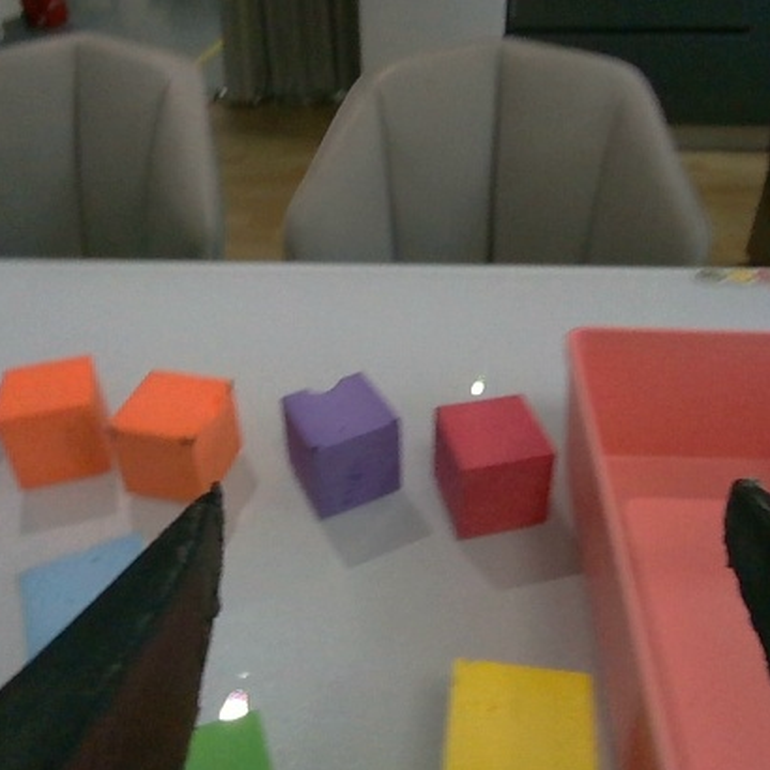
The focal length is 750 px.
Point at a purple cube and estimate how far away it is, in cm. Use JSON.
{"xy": [340, 431], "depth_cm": 45.6}
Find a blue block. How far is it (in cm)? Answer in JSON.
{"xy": [57, 590], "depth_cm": 38.7}
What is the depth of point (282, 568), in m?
0.445
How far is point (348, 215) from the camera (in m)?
0.879
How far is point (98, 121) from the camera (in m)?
0.946
